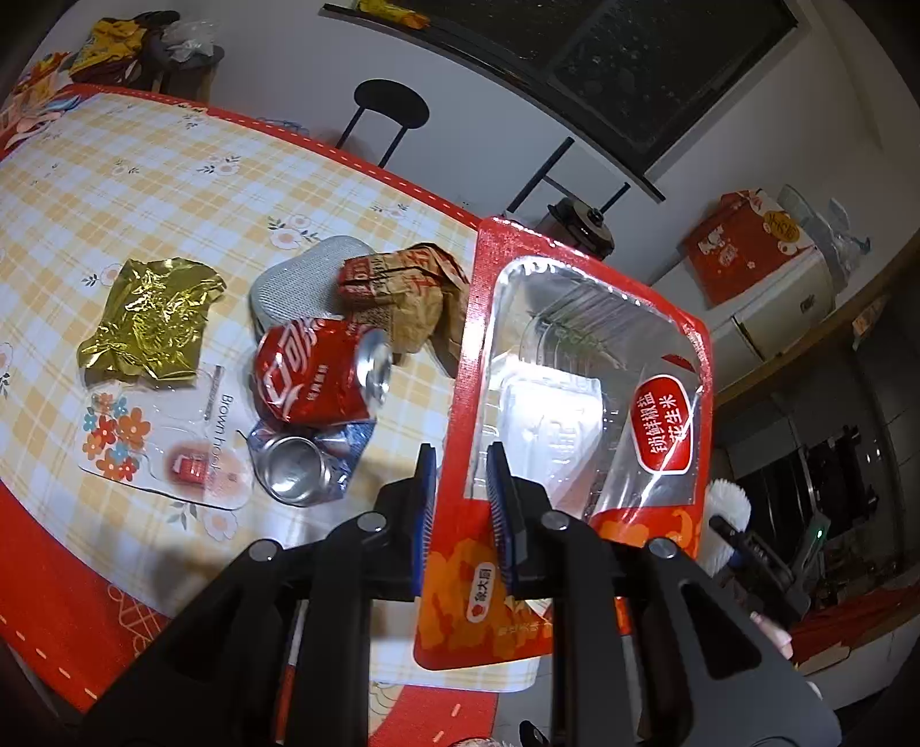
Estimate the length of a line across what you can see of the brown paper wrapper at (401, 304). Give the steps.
Actual span ~ 9.9 cm
Edge pixels: (397, 353), (406, 248)
Span in the image = sqrt((406 - 397)**2 + (353 - 248)**2) = 105 px
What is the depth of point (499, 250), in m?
0.13
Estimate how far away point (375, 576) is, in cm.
6.4
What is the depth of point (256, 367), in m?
0.22
